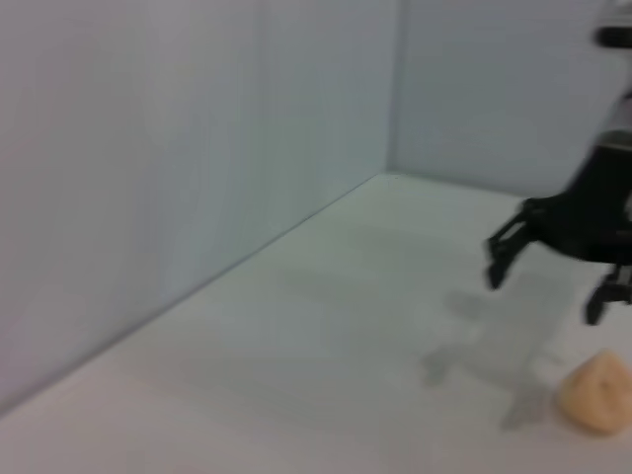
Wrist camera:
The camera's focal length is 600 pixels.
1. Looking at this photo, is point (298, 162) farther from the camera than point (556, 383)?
Yep
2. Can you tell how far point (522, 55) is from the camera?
Approx. 84.6cm
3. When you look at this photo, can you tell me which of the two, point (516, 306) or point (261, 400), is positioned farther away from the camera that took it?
Point (516, 306)
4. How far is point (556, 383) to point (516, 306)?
Approx. 12.6cm
